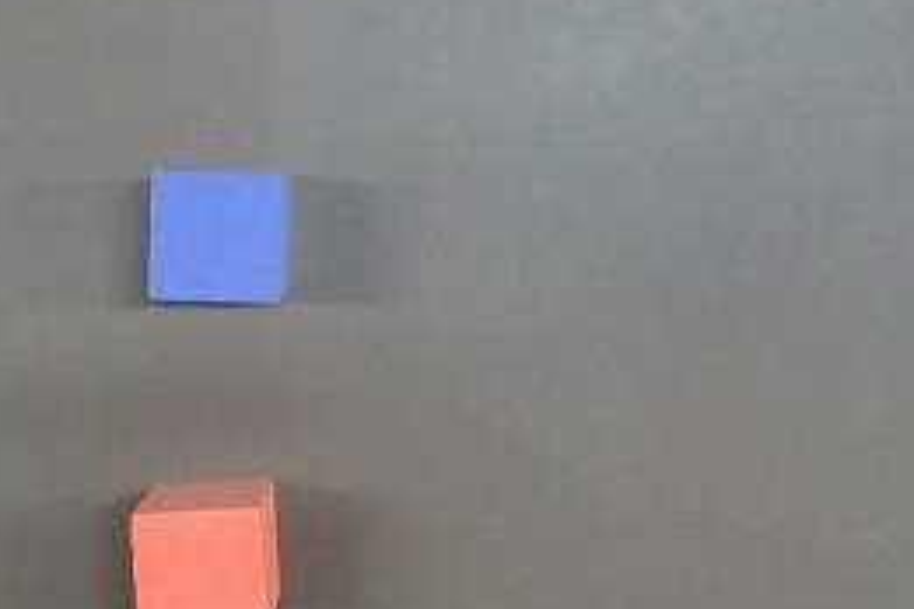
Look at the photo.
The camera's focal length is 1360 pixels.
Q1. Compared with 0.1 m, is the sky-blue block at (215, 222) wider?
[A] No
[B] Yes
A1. A

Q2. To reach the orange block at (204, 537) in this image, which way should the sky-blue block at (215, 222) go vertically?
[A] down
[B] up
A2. A

